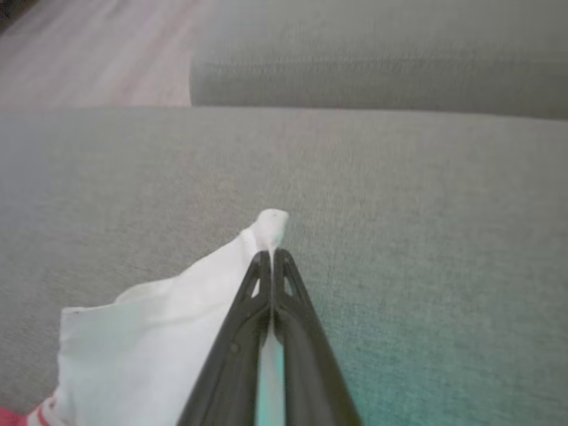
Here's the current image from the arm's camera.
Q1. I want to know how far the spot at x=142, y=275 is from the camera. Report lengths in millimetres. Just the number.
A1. 163

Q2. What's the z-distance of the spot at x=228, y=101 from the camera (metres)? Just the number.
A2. 0.387

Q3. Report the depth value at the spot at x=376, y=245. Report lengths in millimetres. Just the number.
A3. 152

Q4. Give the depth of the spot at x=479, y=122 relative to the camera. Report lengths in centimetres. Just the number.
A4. 19.6

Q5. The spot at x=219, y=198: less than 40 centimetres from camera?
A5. Yes.

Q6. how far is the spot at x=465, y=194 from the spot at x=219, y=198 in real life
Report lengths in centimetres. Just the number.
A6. 14.2

